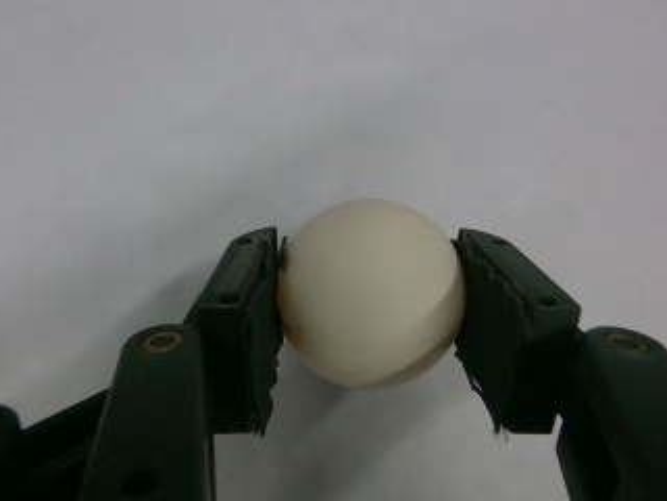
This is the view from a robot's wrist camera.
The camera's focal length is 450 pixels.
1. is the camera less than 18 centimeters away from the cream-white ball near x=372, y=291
yes
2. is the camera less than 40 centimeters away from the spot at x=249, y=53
yes
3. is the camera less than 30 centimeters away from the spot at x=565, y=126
yes
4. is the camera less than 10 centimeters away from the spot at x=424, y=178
no
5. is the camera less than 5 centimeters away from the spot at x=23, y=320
no
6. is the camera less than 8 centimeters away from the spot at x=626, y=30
no
